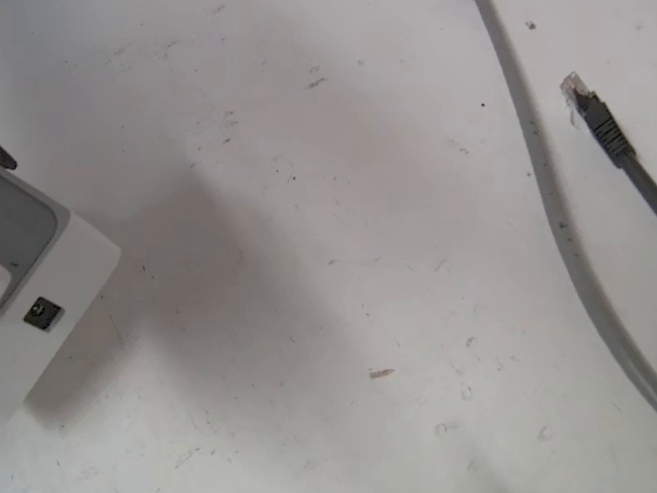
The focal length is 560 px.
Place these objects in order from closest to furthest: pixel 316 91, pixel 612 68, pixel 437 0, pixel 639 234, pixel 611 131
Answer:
pixel 639 234
pixel 611 131
pixel 612 68
pixel 316 91
pixel 437 0

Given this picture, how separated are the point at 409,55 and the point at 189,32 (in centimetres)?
13.2

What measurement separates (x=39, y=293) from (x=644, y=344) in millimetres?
191

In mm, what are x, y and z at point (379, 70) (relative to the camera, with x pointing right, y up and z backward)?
(27, 79, -294)

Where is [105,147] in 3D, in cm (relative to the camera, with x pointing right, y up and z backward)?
(-10.7, 4.3, -30.0)

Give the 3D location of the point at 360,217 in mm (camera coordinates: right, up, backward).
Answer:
(14, 10, -236)

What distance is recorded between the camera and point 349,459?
17.2 cm

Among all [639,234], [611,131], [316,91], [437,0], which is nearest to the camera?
[639,234]

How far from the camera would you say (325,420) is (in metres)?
0.183

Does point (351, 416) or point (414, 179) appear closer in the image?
point (351, 416)

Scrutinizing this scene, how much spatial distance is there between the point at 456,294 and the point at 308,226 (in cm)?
7.0

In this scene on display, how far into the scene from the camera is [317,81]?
29.9cm

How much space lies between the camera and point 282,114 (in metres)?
0.288

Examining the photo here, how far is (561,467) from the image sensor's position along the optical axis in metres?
0.156

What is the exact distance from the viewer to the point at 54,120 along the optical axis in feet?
1.062

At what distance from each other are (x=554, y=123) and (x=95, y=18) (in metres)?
0.285

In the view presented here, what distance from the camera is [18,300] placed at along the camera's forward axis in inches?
6.92

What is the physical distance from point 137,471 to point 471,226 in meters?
0.146

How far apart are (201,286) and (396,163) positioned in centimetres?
9.5

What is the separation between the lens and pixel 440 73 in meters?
0.283

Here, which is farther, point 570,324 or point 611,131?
point 611,131

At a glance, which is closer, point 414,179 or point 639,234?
point 639,234

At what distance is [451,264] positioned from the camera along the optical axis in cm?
21.2
